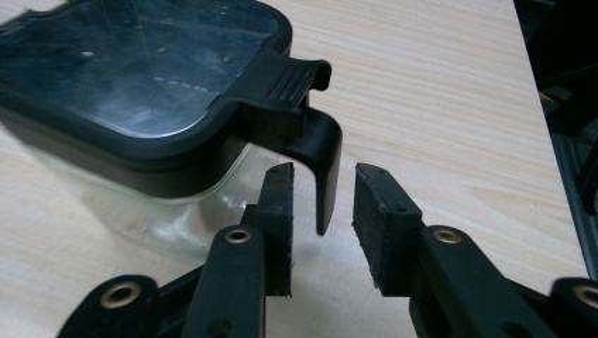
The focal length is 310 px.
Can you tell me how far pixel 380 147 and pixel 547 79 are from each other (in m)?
1.27

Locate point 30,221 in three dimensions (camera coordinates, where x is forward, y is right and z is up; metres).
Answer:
(0.144, -0.127, -0.025)

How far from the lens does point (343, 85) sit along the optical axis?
0.22 m

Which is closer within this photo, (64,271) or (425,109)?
(64,271)

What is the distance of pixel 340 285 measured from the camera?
0.459 ft

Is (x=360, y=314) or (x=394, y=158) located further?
(x=394, y=158)

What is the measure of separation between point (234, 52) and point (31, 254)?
131 millimetres

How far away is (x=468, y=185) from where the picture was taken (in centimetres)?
18.0

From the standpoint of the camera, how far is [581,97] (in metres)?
1.12

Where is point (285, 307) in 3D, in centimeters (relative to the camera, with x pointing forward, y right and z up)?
(13.2, -0.6, -6.0)

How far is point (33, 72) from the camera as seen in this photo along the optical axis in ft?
0.26

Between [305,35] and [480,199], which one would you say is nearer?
[480,199]

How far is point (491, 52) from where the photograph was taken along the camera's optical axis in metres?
0.27

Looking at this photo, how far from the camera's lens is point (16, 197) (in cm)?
15.0

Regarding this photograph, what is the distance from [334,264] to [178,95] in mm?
104

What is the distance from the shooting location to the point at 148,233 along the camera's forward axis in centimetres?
14.6

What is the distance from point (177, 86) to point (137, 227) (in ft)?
0.31

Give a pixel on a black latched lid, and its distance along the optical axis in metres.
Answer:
(141, 64), 0.086 metres
